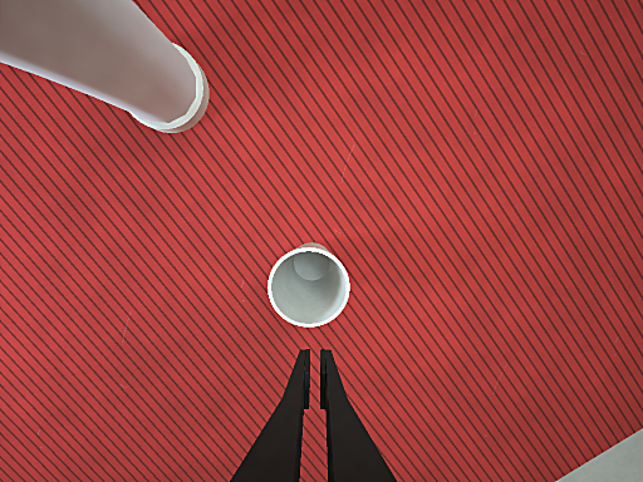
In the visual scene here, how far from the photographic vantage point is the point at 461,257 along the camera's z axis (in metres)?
0.35

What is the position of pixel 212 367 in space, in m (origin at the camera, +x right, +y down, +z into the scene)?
(-0.139, 0.161, 0.371)

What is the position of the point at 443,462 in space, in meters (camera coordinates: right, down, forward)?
(0.165, 0.298, 0.391)

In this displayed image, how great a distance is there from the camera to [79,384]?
37.2 centimetres

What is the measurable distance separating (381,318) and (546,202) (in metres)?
0.24

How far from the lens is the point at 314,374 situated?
373 mm

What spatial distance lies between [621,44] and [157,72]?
19.00 inches

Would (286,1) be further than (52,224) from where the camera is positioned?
No

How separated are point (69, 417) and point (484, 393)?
540 millimetres

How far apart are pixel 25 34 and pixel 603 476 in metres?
2.21

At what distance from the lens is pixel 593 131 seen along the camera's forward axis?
13.25 inches

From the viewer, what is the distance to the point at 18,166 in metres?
0.34

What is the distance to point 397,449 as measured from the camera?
0.39 meters

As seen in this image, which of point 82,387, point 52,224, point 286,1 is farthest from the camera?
point 82,387

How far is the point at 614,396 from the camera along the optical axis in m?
0.38

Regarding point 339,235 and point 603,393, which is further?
point 603,393

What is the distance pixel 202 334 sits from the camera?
0.36 meters
